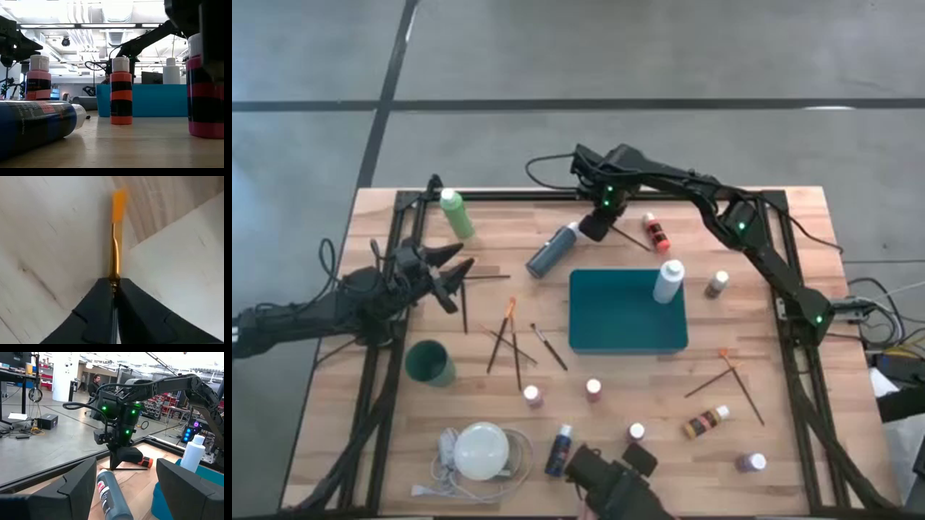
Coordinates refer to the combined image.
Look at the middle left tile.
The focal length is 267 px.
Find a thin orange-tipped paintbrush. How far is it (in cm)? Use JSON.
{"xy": [115, 236], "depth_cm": 10.3}
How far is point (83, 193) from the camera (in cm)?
10.0
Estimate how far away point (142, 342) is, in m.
0.072
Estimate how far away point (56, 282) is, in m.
0.110
